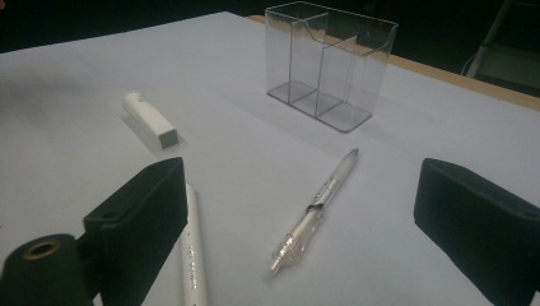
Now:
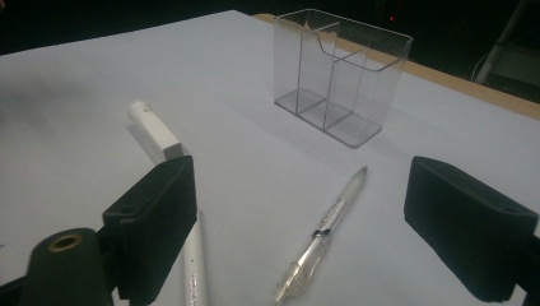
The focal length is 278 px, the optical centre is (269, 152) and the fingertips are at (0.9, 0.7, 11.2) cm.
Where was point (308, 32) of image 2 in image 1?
[298, 21]
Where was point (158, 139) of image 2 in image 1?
[153, 126]
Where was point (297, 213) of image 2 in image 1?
[291, 191]
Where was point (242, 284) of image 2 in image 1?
[238, 255]
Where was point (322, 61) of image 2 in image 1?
[312, 49]
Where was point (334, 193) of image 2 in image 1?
[326, 172]
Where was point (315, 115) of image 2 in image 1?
[306, 104]
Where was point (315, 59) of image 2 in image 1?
[305, 47]
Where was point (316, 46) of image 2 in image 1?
[306, 34]
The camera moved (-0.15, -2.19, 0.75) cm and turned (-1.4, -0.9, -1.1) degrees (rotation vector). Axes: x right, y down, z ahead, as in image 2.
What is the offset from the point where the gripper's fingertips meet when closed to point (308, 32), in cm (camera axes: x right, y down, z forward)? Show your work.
In image 1: (298, 21)
Lens distortion: small
With the camera's turn undone = (298, 21) rotated by (1.4, 0.9, 1.1) degrees = (305, 13)
Shift in y = 13 − 32 = -19 px
Pixels from centre = 13 − 152 = -139 px
Depth = (focal length × move down − pixels from centre × move ahead) / shift = (278 × (-2.19) − (-139) × 0.75) / (-19) = (-608.82 − (-104.25)) / (-19) = -504.57 / (-19) = 26.6 cm
Right of the camera = (x − centre x) × depth / focal length = (308 − 269) × 26.6 / 278 = 3.7 cm
Down from the camera = (y − centre y) × depth / focal length = (32 − 152) × 26.6 / 278 = -11.5 cm
Offset = (right, down, depth) − fingertips = (3.7, -11.5, 26.6) − (0.9, 0.7, 11.2) = (2.8, -12.2, 15.4) cm
Between the fingers? no
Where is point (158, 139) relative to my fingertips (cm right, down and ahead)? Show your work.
In image 1: (153, 126)
Lens distortion: small
With the camera's turn undone = (153, 126) rotated by (1.4, 0.9, 1.1) degrees = (158, 117)
Shift in y = 117 − 139 = -22 px
Pixels from centre = 117 − 152 = -35 px
Depth = (focal length × move down − pixels from centre × move ahead) / shift = (278 × (-2.19) − (-35) × 0.75) / (-22) = (-608.82 − (-26.25)) / (-22) = -582.57 / (-22) = 26.5 cm
Right of the camera = (x − centre x) × depth / focal length = (158 − 269) × 26.5 / 278 = -10.6 cm
Down from the camera = (y − centre y) × depth / focal length = (139 − 152) × 26.5 / 278 = -1.2 cm
Offset = (right, down, depth) − fingertips = (-10.6, -1.2, 26.5) − (0.9, 0.7, 11.2) = (-11.5, -1.9, 15.3) cm
Between the fingers? no
